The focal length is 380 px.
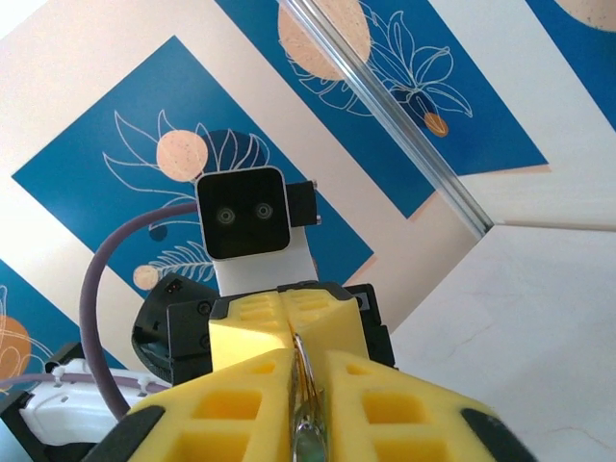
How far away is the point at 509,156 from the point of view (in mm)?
658

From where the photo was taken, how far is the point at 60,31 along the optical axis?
708mm

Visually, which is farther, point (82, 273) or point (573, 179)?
point (82, 273)

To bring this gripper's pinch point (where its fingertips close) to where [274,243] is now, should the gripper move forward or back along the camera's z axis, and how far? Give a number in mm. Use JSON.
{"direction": "forward", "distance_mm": 91}

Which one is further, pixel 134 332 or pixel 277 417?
pixel 134 332

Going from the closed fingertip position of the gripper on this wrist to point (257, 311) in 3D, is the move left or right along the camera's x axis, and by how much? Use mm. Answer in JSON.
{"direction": "left", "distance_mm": 18}

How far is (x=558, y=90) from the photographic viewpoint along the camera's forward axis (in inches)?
19.31

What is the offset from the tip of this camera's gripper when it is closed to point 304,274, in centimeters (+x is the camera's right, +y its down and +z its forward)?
(-0.2, -1.2, 9.5)

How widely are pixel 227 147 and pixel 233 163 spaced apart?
33 millimetres

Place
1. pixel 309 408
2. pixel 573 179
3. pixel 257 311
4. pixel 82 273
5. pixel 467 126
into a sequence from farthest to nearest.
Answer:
pixel 82 273 → pixel 467 126 → pixel 573 179 → pixel 257 311 → pixel 309 408

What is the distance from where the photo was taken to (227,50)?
0.77m

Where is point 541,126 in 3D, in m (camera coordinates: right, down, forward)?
(0.349, -0.155, 0.555)

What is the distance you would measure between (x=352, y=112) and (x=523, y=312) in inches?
20.23

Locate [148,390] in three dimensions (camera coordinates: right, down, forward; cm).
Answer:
(-13.3, 13.5, 31.8)

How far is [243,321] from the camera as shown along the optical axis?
11.8 centimetres

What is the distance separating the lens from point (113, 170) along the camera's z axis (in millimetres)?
739

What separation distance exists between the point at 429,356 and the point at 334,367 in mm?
642

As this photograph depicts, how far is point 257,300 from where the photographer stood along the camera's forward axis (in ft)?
0.50

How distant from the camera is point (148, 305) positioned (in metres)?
0.24

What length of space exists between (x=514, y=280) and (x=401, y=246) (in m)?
0.26

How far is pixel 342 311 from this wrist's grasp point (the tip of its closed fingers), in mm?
27

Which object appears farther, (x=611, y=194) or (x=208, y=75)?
(x=208, y=75)

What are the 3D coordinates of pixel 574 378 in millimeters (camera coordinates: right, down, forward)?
(319, 176, 445)

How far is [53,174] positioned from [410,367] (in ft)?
2.49

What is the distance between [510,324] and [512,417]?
0.16m

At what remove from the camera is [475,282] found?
725mm

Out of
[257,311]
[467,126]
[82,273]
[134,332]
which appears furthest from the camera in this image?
[82,273]
